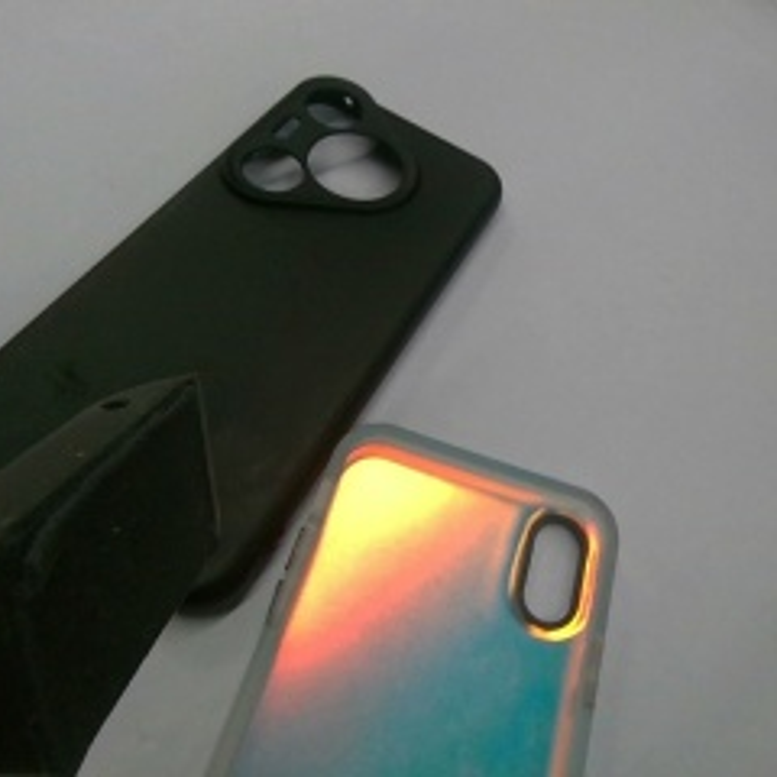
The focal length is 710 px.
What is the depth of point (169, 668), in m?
0.15
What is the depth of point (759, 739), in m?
0.17
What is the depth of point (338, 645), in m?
0.16
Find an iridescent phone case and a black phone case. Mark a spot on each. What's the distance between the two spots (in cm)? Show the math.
Iridescent phone case: at (425, 645), depth ≈ 16.2 cm
Black phone case: at (205, 318), depth ≈ 17.8 cm
Offset in the image plane ≈ 9.6 cm
Depth offset = 17.8 − 16.2 = 1.6 cm
Distance = √(offset in the image plane² + depth offset²) = √(9.6² + 1.6²) = 9.7 cm
